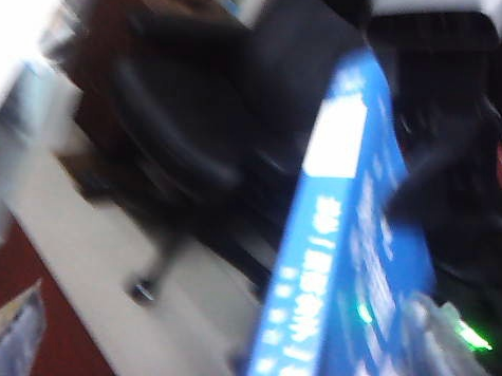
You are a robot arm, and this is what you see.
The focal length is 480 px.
Question: How far in front of the end effector tip, along its axis, is the blue cover at <326, 278>? Tell me briefly.
Answer: The blue cover at <326, 278> is 3 cm ahead.

Question: For the next grasp on the blue cover at <326, 278>, shift left or shift right? Tell me briefly.
Answer: My answer: right.

